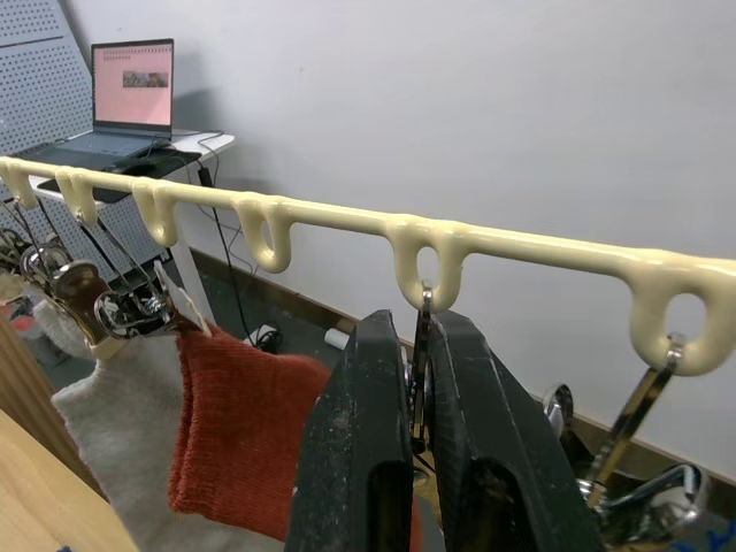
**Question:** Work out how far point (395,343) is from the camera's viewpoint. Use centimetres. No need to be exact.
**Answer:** 8cm

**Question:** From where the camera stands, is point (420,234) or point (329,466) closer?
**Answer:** point (329,466)

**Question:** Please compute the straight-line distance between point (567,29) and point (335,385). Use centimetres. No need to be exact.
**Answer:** 75cm

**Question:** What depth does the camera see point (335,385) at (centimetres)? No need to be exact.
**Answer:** 7cm

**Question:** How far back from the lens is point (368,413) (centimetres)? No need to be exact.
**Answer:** 7cm

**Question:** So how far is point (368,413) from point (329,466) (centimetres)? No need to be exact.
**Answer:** 1cm

